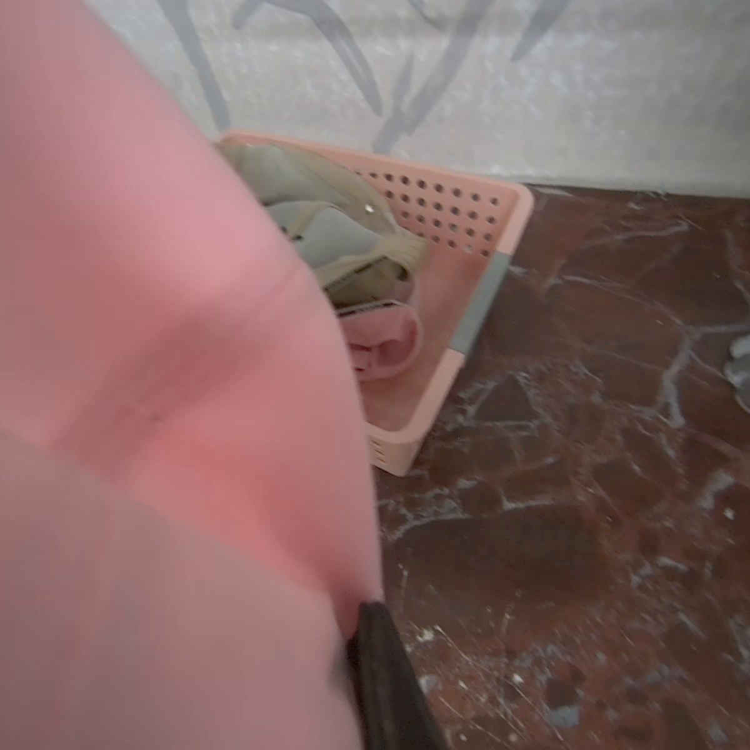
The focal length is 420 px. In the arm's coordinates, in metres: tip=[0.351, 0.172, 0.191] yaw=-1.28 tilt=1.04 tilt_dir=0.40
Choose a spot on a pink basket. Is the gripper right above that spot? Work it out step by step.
Pink basket: at (469, 212)
Spot straight below the gripper: (400, 649)
Offset right in the image ≈ 0.077 m
Offset up in the image ≈ 0.281 m
Image right, in the arm's axes = (cos(yaw), sin(yaw)) = (cos(-1.28), sin(-1.28)) = (0.287, -0.958)
Image up, in the arm's axes = (-sin(yaw), cos(yaw)) = (0.958, 0.287)
Move = offset right × image right + offset up × image up = 0.077 × (0.287, -0.958) + 0.281 × (0.958, 0.287) = (0.291, 0.007) m
New position = tip + move = (0.351, 0.172) + (0.291, 0.007) = (0.642, 0.179) m
Distance to move = √(0.291² + 0.007²) = 0.291 m
Lined up (within 0.02 m)? 0.291 ≥ 0.02, so no
